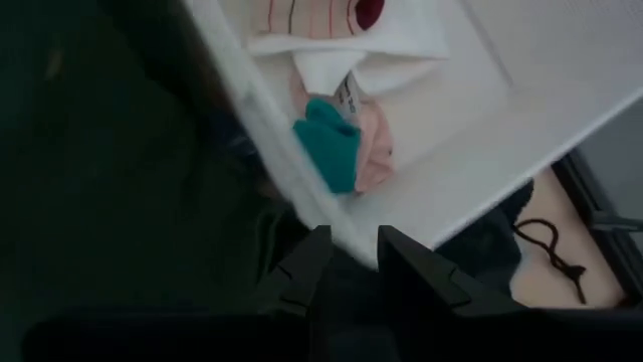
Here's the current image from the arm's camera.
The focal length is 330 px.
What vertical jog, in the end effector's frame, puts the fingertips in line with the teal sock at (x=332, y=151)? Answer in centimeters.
2.9cm down

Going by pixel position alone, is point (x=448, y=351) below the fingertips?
yes

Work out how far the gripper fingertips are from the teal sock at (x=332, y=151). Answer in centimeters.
~22.0cm

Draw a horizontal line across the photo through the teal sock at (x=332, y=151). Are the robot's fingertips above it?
no

